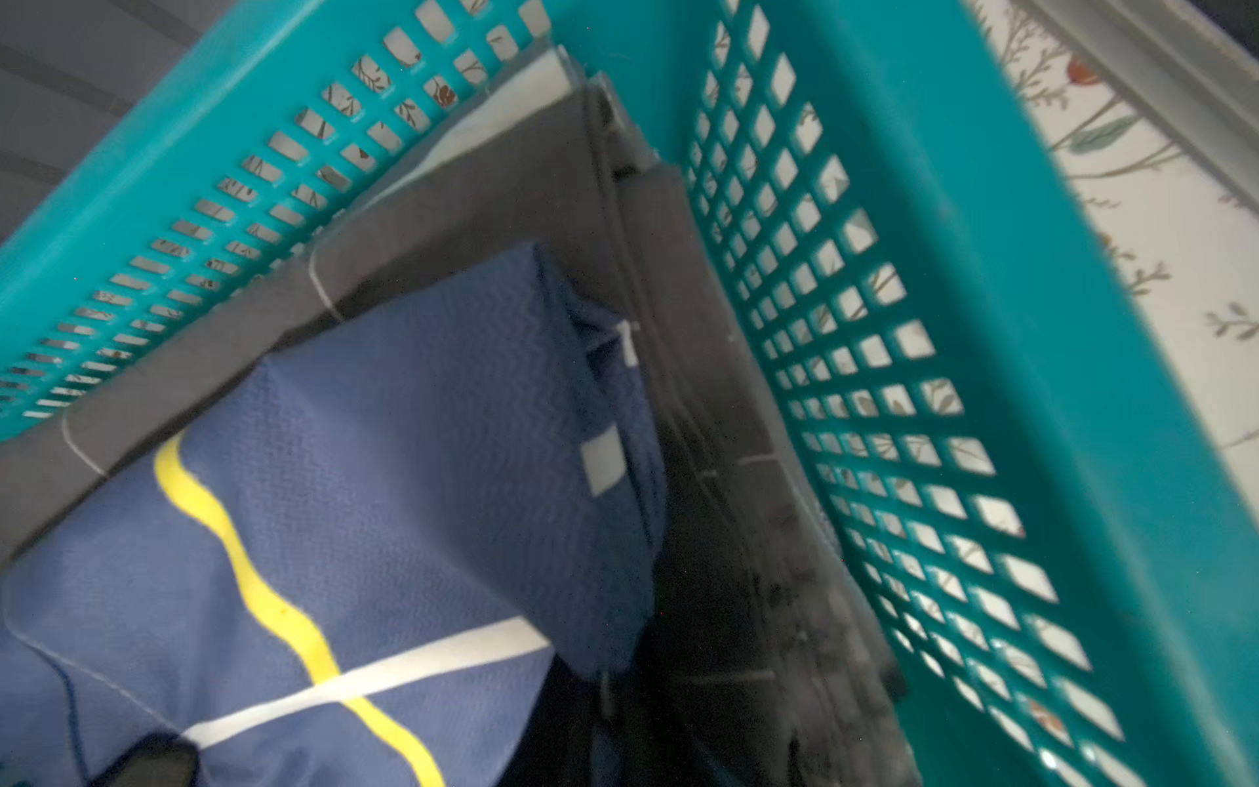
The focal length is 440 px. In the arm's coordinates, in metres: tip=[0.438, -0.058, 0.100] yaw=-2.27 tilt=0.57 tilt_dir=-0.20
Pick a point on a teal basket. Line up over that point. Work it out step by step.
Teal basket: pixel (1029, 498)
Going straight down, the gripper lands at: (619, 640)
Gap right in the image ≈ 0.070 m
Gap up in the image ≈ 0.035 m
Image right, in the arm's axes = (cos(yaw), sin(yaw)) = (cos(-2.27), sin(-2.27)) = (-0.644, -0.765)
Image up, in the arm's axes = (-sin(yaw), cos(yaw)) = (0.765, -0.644)
Move = gap right × image right + gap up × image up = 0.070 × (-0.644, -0.765) + 0.035 × (0.765, -0.644) = (-0.018, -0.076) m
New position = tip + move = (0.438, -0.058) + (-0.018, -0.076) = (0.420, -0.134) m
Distance to move = √((-0.018)² + (-0.076)²) = 0.078 m
Already lined up (within 0.02 m)? 0.078 ≥ 0.02, so no
